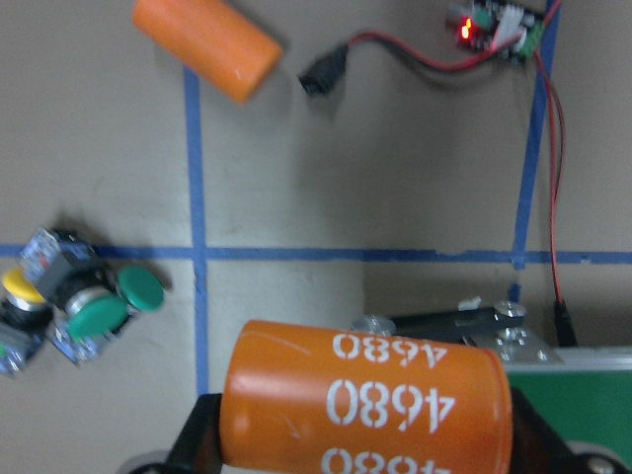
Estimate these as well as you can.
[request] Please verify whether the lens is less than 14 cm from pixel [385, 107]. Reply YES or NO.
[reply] NO
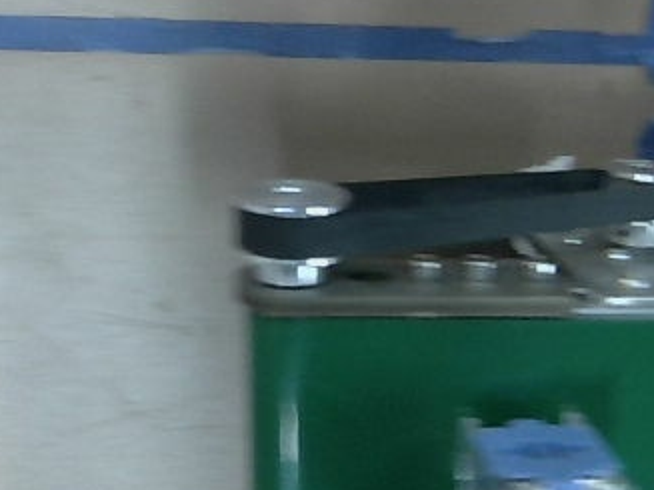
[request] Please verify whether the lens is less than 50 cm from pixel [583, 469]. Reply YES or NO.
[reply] YES
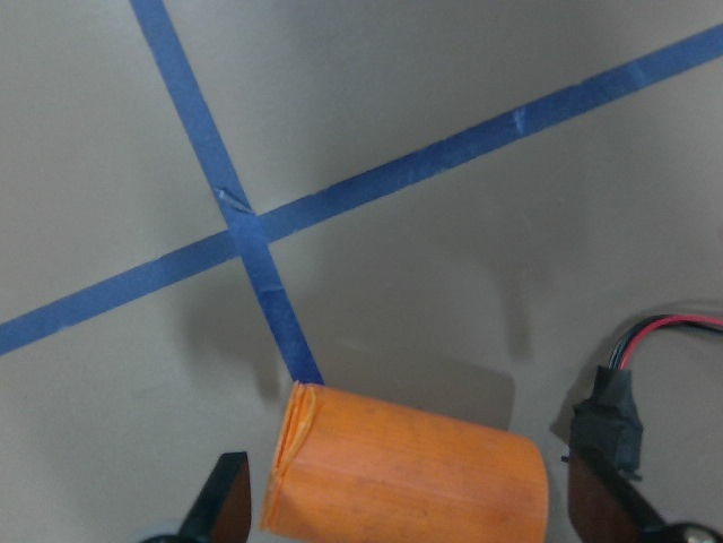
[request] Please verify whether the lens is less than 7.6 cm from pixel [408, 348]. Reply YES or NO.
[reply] NO
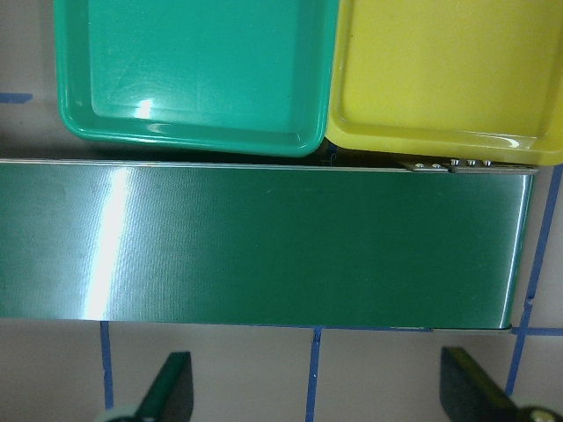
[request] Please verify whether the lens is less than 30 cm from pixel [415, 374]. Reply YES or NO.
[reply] NO
